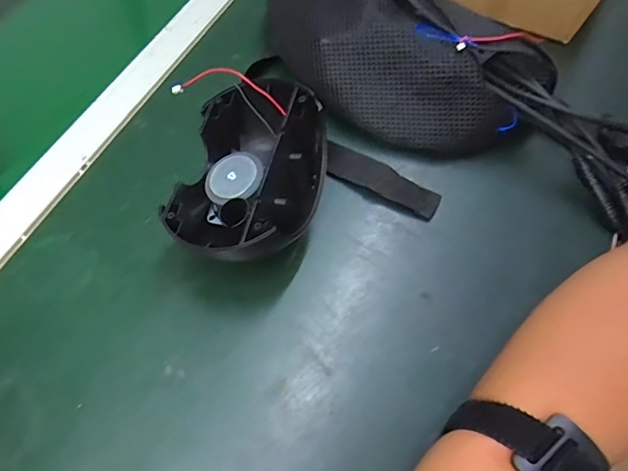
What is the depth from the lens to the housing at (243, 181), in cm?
34.3
